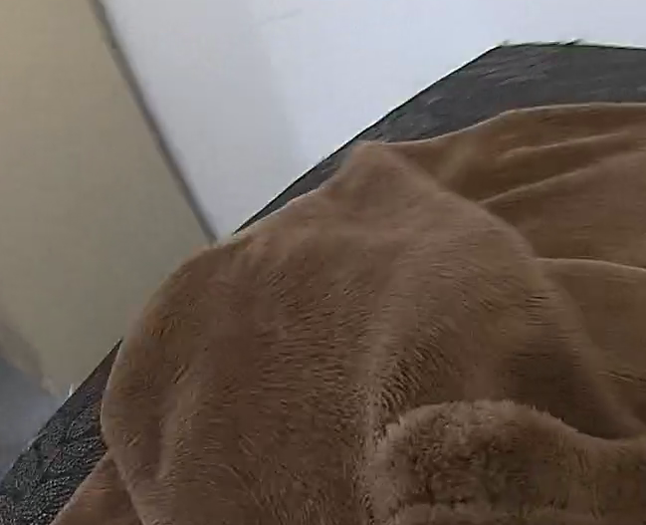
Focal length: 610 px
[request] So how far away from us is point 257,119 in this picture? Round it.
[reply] Around 88 cm
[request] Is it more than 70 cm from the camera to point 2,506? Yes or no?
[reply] No
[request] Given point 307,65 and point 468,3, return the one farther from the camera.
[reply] Point 307,65
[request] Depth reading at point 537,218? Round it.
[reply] Around 25 cm
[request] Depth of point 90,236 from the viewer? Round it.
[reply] Around 106 cm
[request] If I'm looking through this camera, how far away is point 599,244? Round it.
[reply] Around 22 cm
